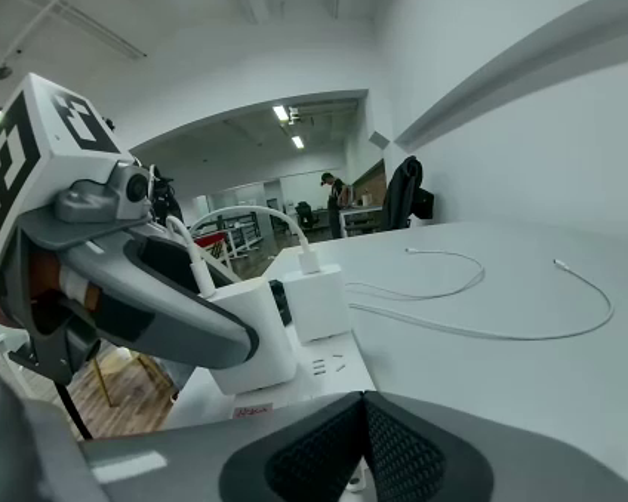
What's the range from the camera to the spot at (418, 209)?
Options: 1868 mm | 967 mm | 500 mm
1868 mm
What's the camera's distance to the charger at (274, 356)?
Options: 304 mm | 131 mm | 199 mm
131 mm
So how far away from us is the spot at (468, 298) in this picture?
Options: 394 mm | 233 mm | 138 mm
233 mm
Am I right that the spot at (344, 328) is closer to the camera than the spot at (228, 172), or not?
Options: Yes | No
Yes
How far back from the lens is the spot at (371, 209)?
Options: 27241 mm | 14790 mm | 4360 mm | 8030 mm
4360 mm
In terms of distance from the camera, does the spot at (498, 237) exceed the spot at (436, 230)?
Options: Yes | No
No
How far from the spot at (498, 237) is the charger at (274, 356)?
Options: 1203 mm | 657 mm
657 mm
